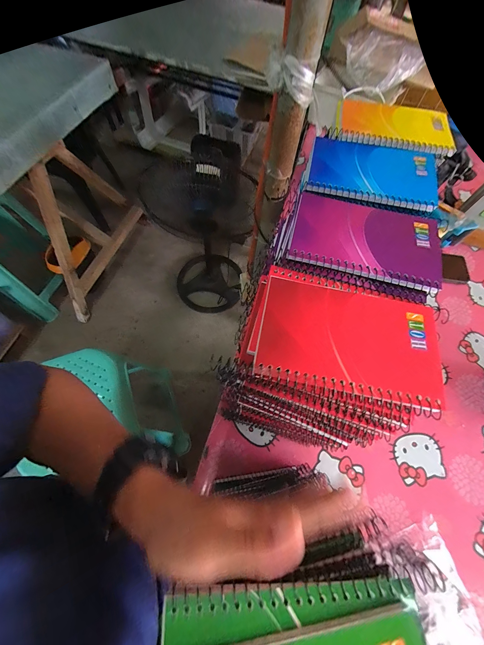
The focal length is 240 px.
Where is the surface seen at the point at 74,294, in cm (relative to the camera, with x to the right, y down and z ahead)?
(-86.5, -14.7, 126.7)

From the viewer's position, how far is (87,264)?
1239mm

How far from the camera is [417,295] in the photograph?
0.21 metres

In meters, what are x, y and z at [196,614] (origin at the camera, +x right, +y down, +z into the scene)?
(-0.023, 0.150, 0.125)

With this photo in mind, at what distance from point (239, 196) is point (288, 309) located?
1374mm

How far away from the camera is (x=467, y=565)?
1.144 ft

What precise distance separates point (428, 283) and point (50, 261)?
4.846ft

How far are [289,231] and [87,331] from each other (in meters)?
1.48

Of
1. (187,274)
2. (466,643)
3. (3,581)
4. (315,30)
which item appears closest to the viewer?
(3,581)

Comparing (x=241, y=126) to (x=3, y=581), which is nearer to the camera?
(x=3, y=581)

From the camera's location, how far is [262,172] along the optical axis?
60.9 centimetres

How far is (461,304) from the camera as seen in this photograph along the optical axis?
0.53m

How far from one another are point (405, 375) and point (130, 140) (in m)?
2.84

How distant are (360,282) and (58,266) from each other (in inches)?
55.95

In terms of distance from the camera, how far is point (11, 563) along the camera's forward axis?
0.459 feet

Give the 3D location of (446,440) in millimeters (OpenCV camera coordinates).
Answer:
(348, 200, 417)

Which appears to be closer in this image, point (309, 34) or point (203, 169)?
point (309, 34)

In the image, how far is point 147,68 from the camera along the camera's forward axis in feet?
4.59

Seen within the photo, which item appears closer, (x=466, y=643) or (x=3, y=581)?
(x=3, y=581)

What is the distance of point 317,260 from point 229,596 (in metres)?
0.23

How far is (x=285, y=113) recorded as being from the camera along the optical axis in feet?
1.56

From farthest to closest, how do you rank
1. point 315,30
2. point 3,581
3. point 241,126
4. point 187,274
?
point 241,126 → point 187,274 → point 315,30 → point 3,581

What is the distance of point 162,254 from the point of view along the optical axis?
1.59 metres
